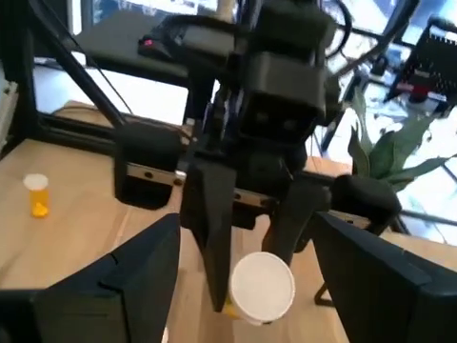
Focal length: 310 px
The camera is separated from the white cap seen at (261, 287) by 127 millimetres.
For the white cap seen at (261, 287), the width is 28 millimetres.
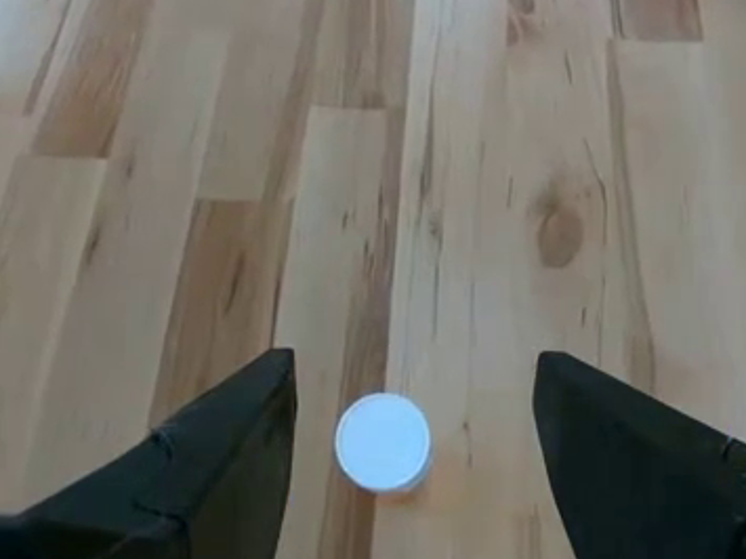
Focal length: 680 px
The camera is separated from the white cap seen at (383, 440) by 185 millimetres.
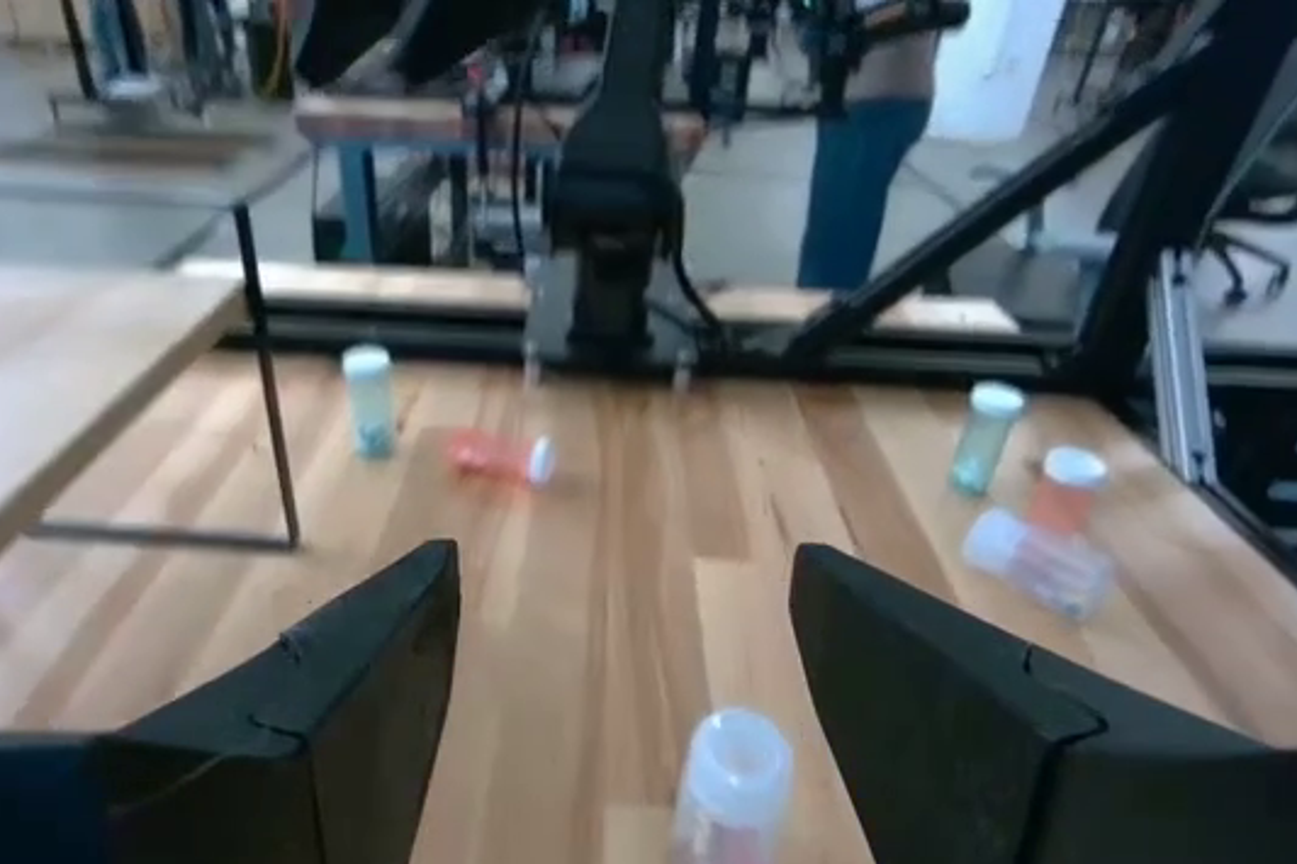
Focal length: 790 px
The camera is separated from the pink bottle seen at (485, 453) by 475 millimetres.
